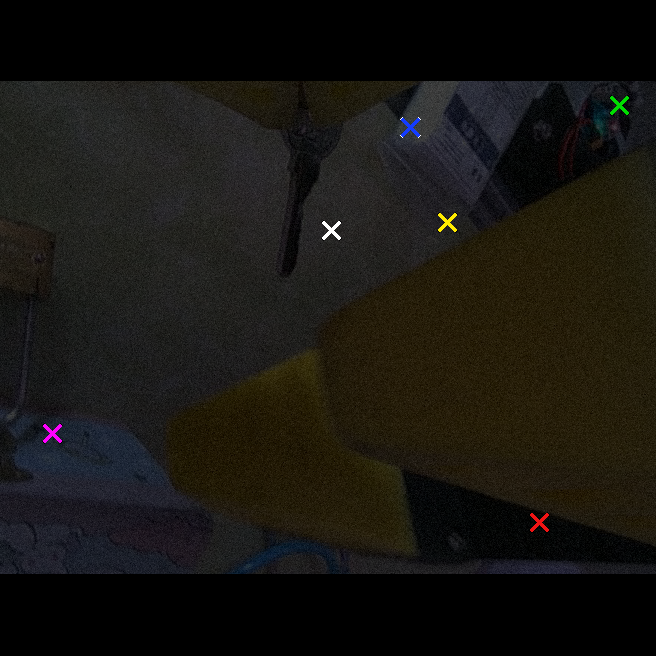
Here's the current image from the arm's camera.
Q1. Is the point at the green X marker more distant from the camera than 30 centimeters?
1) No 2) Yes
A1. 2)

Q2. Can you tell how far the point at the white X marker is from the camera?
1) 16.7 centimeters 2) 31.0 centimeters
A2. 2)

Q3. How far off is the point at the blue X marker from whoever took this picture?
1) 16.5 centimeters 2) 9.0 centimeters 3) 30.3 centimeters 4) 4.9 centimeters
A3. 3)

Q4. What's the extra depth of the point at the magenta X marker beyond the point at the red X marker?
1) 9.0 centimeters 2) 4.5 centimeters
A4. 1)

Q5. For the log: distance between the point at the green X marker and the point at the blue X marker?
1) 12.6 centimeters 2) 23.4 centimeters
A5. 2)

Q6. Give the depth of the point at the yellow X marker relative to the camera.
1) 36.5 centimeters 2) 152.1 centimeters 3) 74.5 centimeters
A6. 1)

